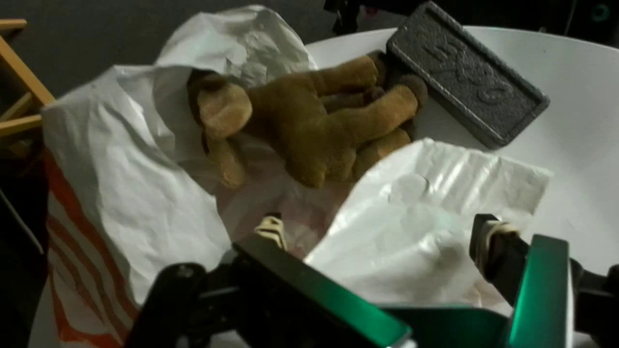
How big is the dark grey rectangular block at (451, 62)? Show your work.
True span ≈ 12.4 cm
Edge pixels: (406, 20), (523, 128)
Span in the image = √((523 − 406)² + (128 − 20)²) = 159 px
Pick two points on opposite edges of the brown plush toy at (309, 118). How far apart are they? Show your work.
True span ≈ 8.1 cm
Edge pixels: (305, 72), (317, 187)
Span in the image = √((317 − 305)² + (187 − 72)²) = 116 px
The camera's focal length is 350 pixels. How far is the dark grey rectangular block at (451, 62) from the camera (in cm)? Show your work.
Depth = focal length × true span / span in the image = 350 × 12.4 / 159 = 27.3 cm
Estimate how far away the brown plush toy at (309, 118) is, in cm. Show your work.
Depth = focal length × true span / span in the image = 350 × 8.1 / 116 = 24.4 cm
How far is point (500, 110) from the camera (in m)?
0.272
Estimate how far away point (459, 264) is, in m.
0.174
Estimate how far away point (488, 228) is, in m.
0.148
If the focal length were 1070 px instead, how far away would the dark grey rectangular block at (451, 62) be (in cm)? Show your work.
Depth = focal length × true span / span in the image = 1070 × 12.4 / 159 = 83.4 cm
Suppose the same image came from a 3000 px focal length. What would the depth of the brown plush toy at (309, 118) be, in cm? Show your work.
Depth = focal length × true span / span in the image = 3000 × 8.1 / 116 = 209.5 cm
